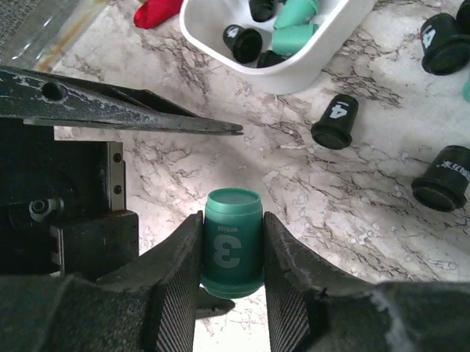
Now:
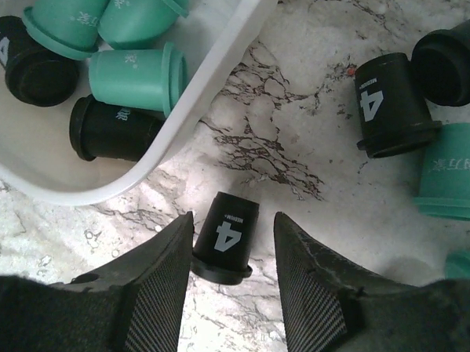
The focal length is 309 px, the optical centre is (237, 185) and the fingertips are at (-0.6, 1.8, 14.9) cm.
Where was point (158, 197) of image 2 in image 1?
[293, 114]
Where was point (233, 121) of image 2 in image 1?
[344, 70]
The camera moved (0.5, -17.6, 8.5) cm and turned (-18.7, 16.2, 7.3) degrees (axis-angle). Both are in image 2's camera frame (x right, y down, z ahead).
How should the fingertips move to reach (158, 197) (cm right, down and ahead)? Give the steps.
In image 1: (293, 114)
Lens distortion: small
Without the rotation = (293, 114) rotated by (18.7, -16.2, -7.3) degrees = (188, -7)
Parallax in y = -7 - 197 = -204 px
Pixels from centre = -7 - 185 = -192 px
Depth = (focal length * move down - pixels from centre * move ahead) / parallax = (309 * (-17.6) - (-192) * 8.5) / (-204) = (-5438.4 - (-1632)) / (-204) = -3806.4 / (-204) = 18.7 cm
Right of the camera = (x - centre x) * depth / focal length = (158 - 237) * 18.7 / 309 = -4.8 cm
Down from the camera = (y - centre y) * depth / focal length = (197 - 185) * 18.7 / 309 = 0.7 cm
From the fingertips = (right, down, depth) - fingertips = (-4.8, 0.7, 18.7) - (-0.6, 1.8, 14.9) = (-4.2, -1.1, 3.8) cm
Between the fingers? no
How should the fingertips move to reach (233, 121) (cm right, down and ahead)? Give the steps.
In image 1: (344, 70)
Lens distortion: small
Without the rotation = (344, 70) rotated by (18.7, -16.2, -7.3) degrees = (240, -65)
Parallax in y = -65 - 121 = -186 px
Pixels from centre = -65 - 185 = -250 px
Depth = (focal length * move down - pixels from centre * move ahead) / parallax = (309 * (-17.6) - (-250) * 8.5) / (-186) = (-5438.4 - (-2125)) / (-186) = -3313.4 / (-186) = 17.8 cm
Right of the camera = (x - centre x) * depth / focal length = (233 - 237) * 17.8 / 309 = -0.2 cm
Down from the camera = (y - centre y) * depth / focal length = (121 - 185) * 17.8 / 309 = -3.7 cm
From the fingertips = (right, down, depth) - fingertips = (-0.2, -3.7, 17.8) - (-0.6, 1.8, 14.9) = (0.4, -5.5, 2.9) cm
Between the fingers? no
